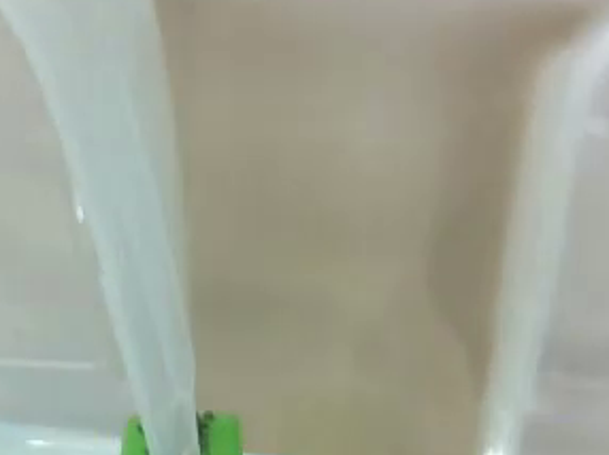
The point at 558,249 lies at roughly 30.3 cm from the camera.
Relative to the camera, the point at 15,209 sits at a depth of 30.2 cm.
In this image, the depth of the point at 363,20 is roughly 27.9 cm.
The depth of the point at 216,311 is 31.4 cm.
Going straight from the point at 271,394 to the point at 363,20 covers 15.8 cm.
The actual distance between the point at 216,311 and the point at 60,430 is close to 9.7 cm.
